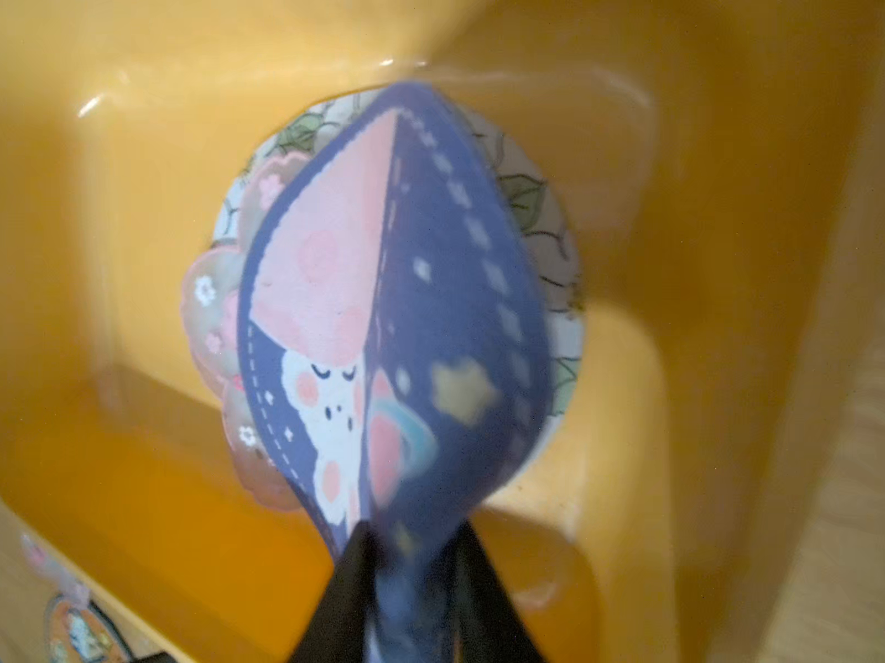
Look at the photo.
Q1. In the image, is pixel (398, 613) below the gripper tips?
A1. Yes.

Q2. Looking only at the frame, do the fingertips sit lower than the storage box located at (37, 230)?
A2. Yes.

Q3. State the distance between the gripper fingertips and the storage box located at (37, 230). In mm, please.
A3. 270 mm in a straight line.

